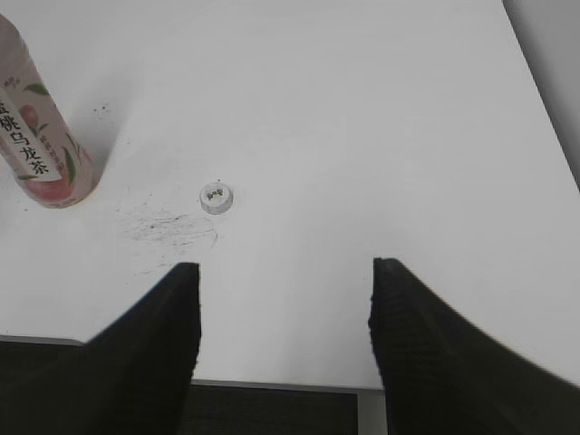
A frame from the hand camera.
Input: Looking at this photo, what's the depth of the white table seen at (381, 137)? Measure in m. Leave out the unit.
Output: 0.476
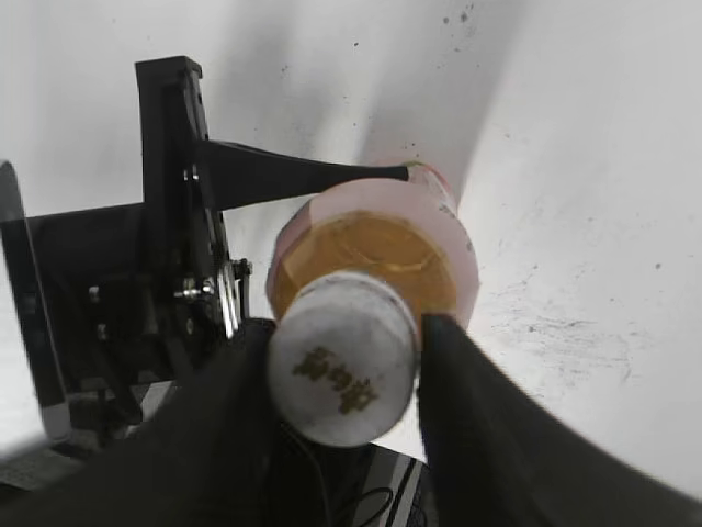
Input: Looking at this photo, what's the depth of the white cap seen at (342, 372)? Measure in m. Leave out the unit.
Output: 0.104
